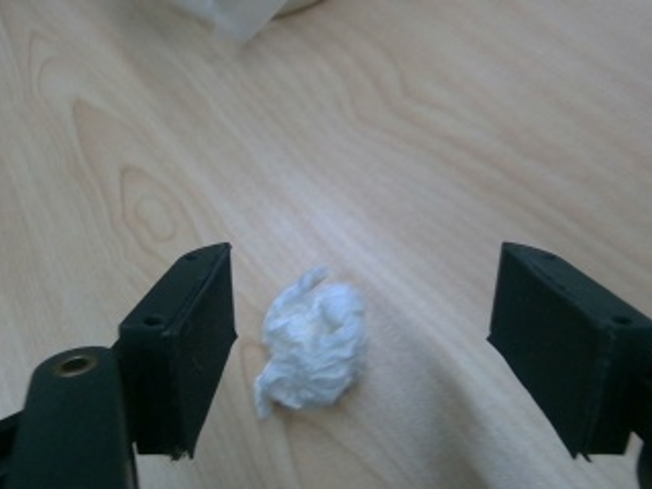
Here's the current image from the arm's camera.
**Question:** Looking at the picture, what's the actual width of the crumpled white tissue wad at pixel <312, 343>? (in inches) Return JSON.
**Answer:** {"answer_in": 1.2}

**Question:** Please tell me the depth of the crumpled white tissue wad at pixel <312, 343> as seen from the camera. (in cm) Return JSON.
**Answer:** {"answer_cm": 13.6}

